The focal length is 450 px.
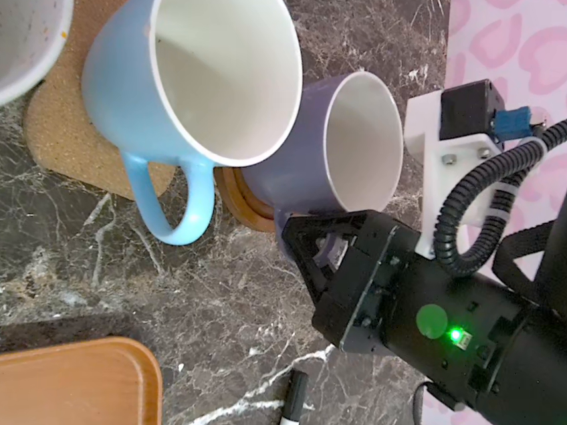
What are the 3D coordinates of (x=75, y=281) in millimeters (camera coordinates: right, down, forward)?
(-122, 38, 260)

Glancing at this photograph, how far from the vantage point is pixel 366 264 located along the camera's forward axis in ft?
0.713

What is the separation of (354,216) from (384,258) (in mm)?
50

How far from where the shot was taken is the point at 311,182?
279mm

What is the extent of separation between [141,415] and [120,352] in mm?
44

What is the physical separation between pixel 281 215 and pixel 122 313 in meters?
0.124

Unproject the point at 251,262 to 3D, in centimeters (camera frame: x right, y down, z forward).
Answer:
(-2.6, 3.7, 35.2)

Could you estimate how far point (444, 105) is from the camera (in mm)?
249

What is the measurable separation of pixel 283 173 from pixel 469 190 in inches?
4.89

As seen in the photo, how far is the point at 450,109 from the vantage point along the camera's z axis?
0.246 m

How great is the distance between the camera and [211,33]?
247 mm

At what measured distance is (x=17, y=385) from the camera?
23.6 centimetres

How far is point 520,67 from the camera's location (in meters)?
0.574

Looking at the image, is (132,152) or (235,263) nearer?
(132,152)

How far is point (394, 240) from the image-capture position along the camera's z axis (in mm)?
216

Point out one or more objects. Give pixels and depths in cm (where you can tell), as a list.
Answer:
- blue cup (195, 62)
- lavender cup (340, 146)
- brown flower-shaped coaster (63, 139): 24.7 cm
- dark-brown disc coaster (243, 194): 33.6 cm

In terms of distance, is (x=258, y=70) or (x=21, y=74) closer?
(x=21, y=74)

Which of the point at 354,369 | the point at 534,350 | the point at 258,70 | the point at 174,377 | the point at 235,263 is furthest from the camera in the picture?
the point at 354,369
